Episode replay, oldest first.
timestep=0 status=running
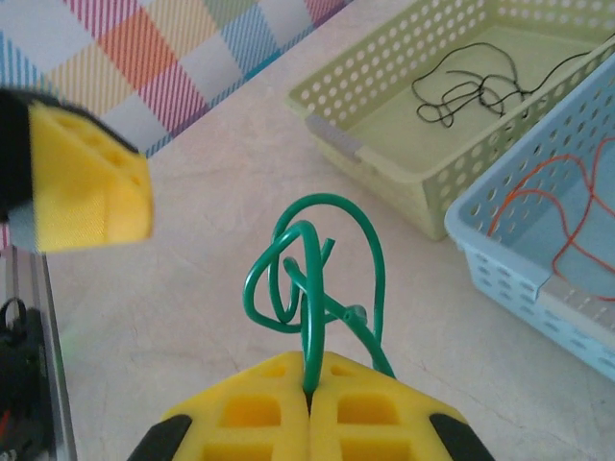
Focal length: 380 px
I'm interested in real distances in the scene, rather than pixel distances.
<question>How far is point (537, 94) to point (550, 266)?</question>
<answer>11.5 cm</answer>
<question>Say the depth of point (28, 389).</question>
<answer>37.1 cm</answer>
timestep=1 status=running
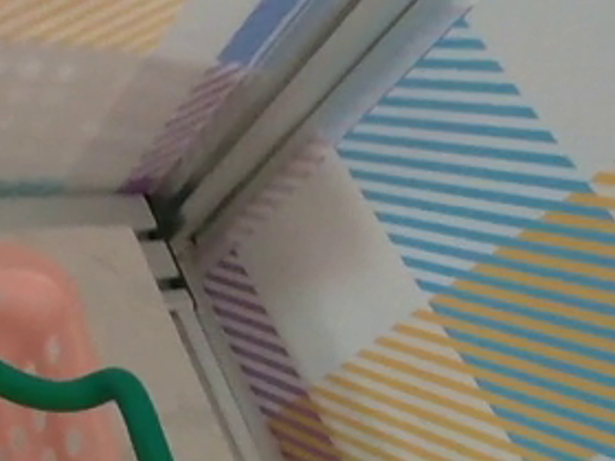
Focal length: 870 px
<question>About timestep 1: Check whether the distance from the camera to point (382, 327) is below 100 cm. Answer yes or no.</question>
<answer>yes</answer>
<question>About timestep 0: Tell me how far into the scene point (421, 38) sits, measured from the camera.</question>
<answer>41.9 cm</answer>
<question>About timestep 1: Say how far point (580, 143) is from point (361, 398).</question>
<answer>15.5 cm</answer>
